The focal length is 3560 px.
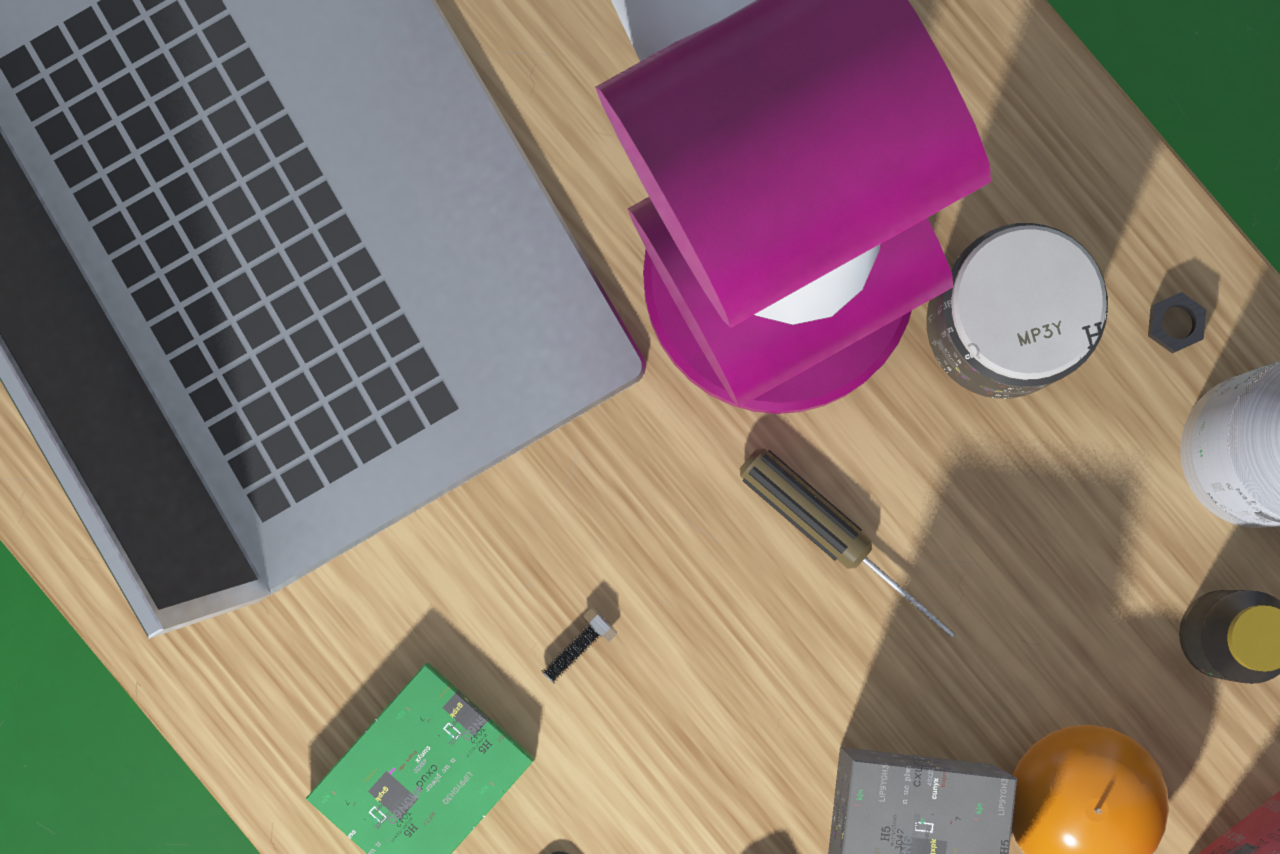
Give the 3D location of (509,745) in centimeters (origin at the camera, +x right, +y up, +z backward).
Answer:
(-6.3, -15.4, -172.1)

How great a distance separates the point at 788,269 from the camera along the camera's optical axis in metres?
1.279

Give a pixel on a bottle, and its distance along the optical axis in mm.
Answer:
(1233,635), 1627 mm

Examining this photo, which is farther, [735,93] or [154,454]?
[154,454]

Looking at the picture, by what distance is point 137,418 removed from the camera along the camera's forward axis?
5.536ft

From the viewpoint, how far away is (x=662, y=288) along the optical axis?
67.76 inches

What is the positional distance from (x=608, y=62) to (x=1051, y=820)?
430 millimetres

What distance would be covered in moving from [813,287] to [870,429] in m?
0.318

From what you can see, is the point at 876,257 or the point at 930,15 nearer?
the point at 876,257

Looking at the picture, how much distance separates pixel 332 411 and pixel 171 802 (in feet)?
3.012

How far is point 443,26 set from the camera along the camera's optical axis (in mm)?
1750

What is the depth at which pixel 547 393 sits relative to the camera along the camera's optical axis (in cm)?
174.2

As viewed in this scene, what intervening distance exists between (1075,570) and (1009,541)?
0.035m

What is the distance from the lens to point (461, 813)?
1.719 metres

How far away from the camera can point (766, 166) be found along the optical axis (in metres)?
1.255

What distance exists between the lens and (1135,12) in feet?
8.579

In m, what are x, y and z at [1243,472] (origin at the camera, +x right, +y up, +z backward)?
(0.268, -0.020, -1.581)

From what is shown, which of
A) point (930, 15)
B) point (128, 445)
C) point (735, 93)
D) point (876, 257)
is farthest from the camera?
point (930, 15)

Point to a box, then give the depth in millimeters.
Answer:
(421,772), 1720 millimeters
